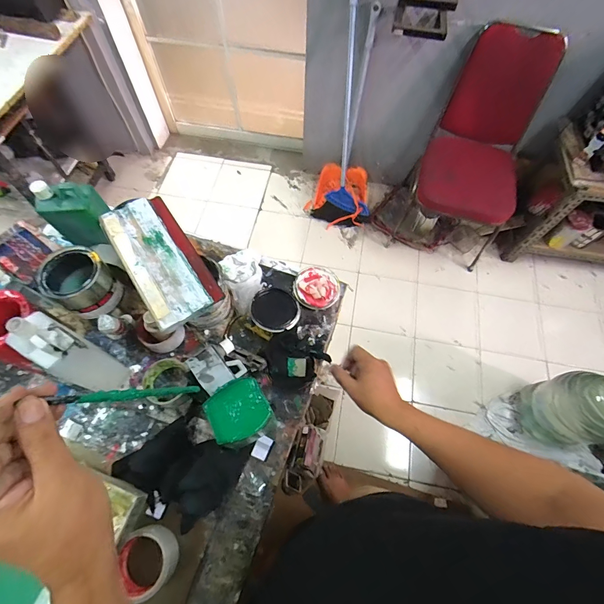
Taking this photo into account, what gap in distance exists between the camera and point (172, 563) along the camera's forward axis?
53.8 cm

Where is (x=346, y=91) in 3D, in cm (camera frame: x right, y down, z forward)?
(20.4, -95.6, 154.1)

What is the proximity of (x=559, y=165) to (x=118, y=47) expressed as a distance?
212.7 cm

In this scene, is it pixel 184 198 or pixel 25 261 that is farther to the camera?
pixel 184 198

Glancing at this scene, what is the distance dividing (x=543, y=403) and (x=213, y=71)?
88.72 inches

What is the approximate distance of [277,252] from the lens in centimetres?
183.7

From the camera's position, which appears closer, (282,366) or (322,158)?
(282,366)

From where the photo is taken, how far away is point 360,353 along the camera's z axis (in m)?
0.58

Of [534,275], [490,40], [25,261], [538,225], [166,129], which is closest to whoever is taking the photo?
[25,261]

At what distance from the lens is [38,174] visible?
5.407 ft

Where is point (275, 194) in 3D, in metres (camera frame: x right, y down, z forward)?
(-0.159, -0.645, 2.031)

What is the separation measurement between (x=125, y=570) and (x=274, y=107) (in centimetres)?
210.2

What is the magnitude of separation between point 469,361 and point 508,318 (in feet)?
0.95

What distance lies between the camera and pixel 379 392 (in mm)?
523

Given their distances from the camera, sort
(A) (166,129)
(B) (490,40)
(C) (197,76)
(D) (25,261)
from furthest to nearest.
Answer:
(A) (166,129) → (C) (197,76) → (B) (490,40) → (D) (25,261)

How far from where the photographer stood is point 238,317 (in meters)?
0.74

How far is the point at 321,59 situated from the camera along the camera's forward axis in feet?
4.91

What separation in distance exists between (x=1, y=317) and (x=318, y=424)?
663 millimetres

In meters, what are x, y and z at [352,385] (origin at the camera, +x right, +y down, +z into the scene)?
(0.081, 0.134, 0.545)

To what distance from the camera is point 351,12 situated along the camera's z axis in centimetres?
128.5

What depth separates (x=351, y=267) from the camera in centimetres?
181.8

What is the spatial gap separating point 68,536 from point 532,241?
1955mm

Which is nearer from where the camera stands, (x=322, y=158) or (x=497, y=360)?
(x=497, y=360)
